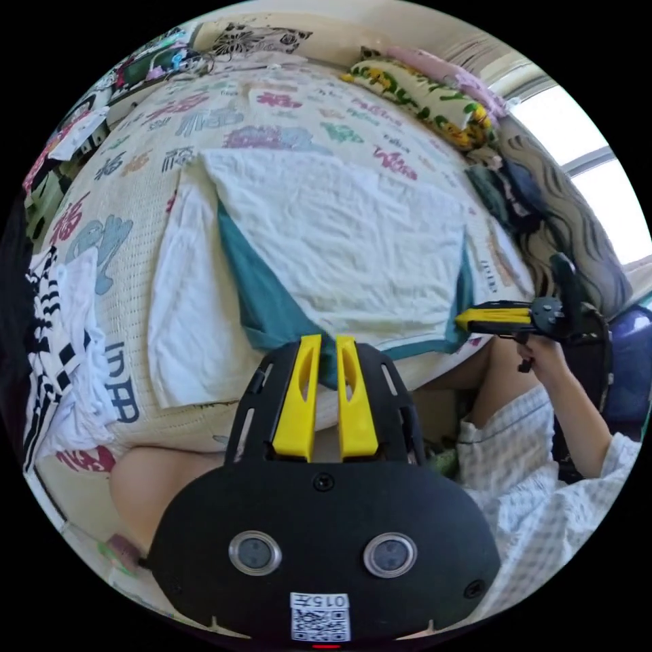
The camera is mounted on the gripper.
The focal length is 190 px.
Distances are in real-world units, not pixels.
distance between point <468, 274> and point <273, 328> ... 47.6 cm
point <252, 352> depth from viewpoint ... 22.0 cm
point <416, 201> depth value ... 37.7 cm
distance camera to point <468, 274> ... 39.4 cm
point <468, 262> distance from viewpoint ... 40.8 cm
